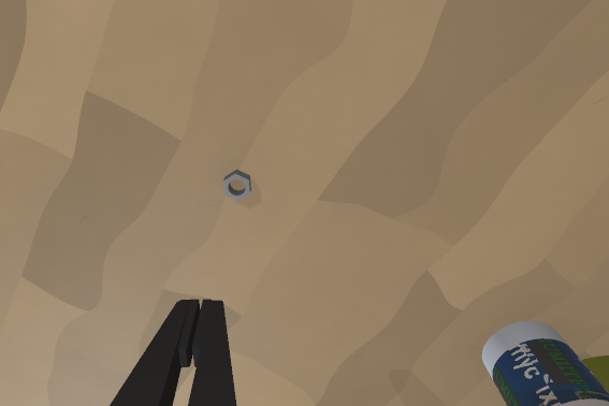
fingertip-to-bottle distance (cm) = 19.1
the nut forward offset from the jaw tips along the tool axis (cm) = 10.8
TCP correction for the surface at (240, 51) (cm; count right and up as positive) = [0.4, 5.1]
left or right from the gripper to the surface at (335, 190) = right
